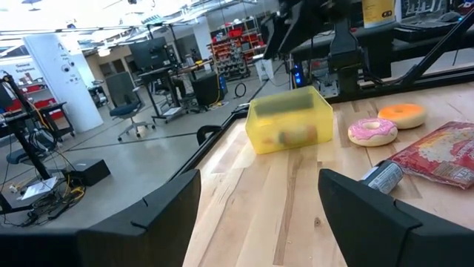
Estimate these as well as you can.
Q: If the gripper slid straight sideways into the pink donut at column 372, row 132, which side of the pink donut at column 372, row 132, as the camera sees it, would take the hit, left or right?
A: Left
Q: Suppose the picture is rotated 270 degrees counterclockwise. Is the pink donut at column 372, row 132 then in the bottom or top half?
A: Bottom
